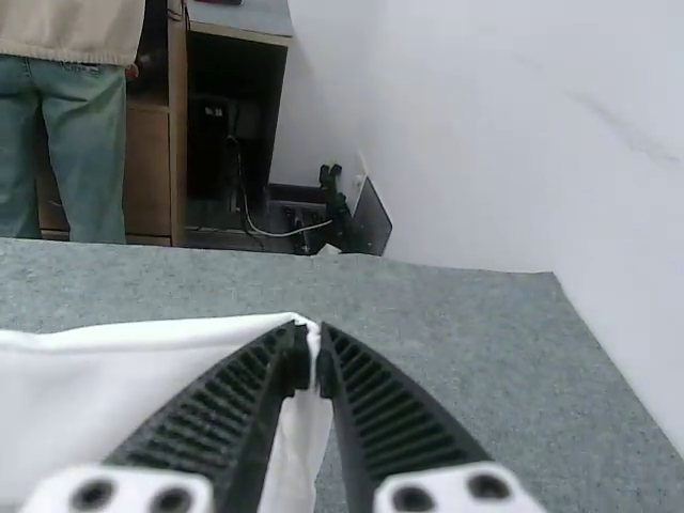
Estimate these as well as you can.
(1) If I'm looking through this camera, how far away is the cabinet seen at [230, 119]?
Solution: 71.1 inches or so.
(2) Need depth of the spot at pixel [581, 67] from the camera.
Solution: The depth is 25.7 inches.
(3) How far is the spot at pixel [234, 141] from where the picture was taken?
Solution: 73.4 inches, roughly.
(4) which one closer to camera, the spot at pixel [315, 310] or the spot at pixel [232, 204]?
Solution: I'd say the spot at pixel [315, 310].
